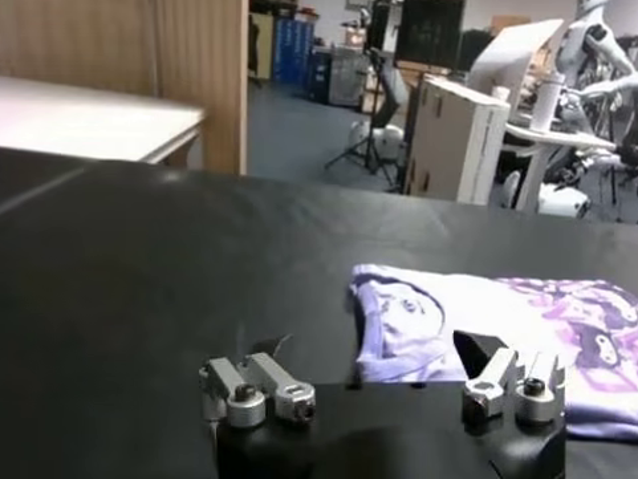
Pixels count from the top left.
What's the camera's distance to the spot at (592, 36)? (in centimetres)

243.9 cm

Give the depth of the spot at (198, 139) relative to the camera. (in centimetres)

124.5 cm

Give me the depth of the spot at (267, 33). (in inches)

279.7 in

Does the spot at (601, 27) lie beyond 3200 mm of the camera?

nope

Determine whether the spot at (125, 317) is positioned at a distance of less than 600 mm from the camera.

yep

